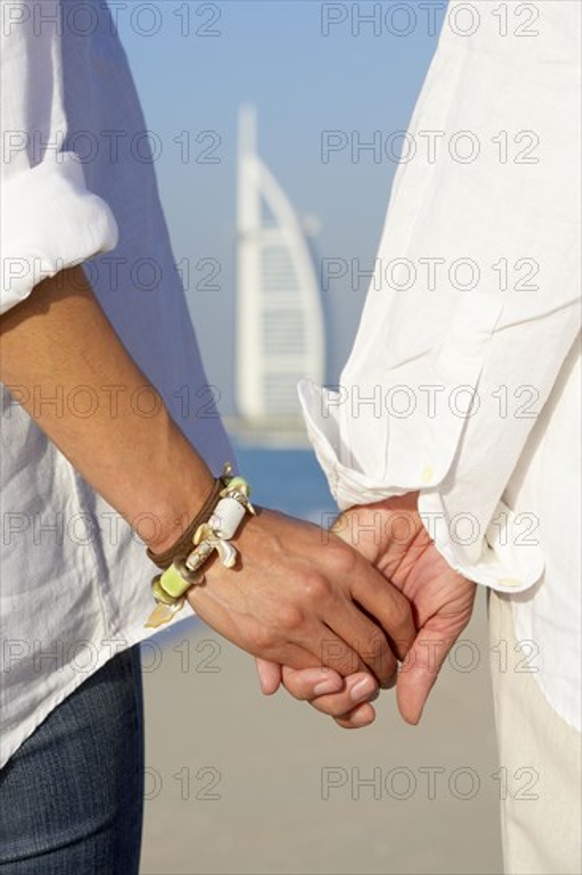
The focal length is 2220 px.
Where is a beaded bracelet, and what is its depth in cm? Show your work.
Pixel: (199, 546)
Edge pixels: (147, 626), (242, 478)
Apparent size = √((242 - 147)² + (626 - 478)²) = 176 px
Real size ≈ 9.3 cm
Distance from the camera = focal length × real size / apparent size = 2220 × 9.3 / 176 = 117.3 cm
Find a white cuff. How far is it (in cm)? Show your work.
Pixel: (420, 474)
Edge pixels: (299, 385), (538, 579)
Apparent size = √((538 - 299)² + (579 - 385)²) = 308 px
Real size ≈ 15.5 cm
Distance from the camera = focal length × real size / apparent size = 2220 × 15.5 / 308 = 111.7 cm
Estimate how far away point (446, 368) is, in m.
1.092
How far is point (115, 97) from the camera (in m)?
1.267
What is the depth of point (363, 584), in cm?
119.7
